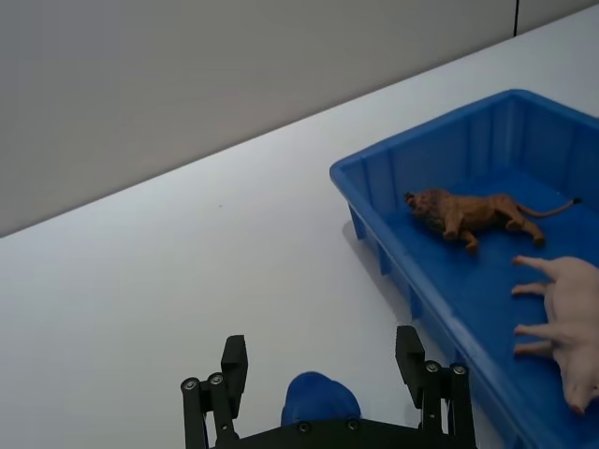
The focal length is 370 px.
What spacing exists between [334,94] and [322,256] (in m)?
0.302

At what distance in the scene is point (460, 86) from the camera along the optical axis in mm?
480

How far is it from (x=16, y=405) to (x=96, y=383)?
0.067 m

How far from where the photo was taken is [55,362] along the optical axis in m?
0.307

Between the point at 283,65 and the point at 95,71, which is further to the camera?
the point at 283,65

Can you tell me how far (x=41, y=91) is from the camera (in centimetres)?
43.1

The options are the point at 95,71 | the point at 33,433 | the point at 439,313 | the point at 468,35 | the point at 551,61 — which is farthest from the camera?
the point at 468,35

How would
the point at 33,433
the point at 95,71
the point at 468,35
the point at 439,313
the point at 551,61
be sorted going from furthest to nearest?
the point at 468,35 → the point at 551,61 → the point at 95,71 → the point at 33,433 → the point at 439,313

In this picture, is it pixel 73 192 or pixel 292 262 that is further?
pixel 73 192

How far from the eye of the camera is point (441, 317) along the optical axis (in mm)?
171

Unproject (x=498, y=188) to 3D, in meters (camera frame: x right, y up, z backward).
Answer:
(0.171, 0.026, -0.319)

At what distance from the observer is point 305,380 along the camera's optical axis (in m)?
0.215

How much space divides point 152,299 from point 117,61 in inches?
11.54

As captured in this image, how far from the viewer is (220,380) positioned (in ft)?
0.504

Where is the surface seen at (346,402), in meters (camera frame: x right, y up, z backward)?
(0.025, -0.100, -0.200)

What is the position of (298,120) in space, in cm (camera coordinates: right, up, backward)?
(-0.4, 14.4, -53.9)

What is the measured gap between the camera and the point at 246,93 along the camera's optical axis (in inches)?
19.59

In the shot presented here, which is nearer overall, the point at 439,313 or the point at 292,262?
the point at 439,313

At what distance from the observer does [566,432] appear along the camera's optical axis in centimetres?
18.1

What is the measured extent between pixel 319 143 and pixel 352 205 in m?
0.227

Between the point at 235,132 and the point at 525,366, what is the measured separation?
438 millimetres

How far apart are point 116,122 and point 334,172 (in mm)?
338

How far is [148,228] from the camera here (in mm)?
421
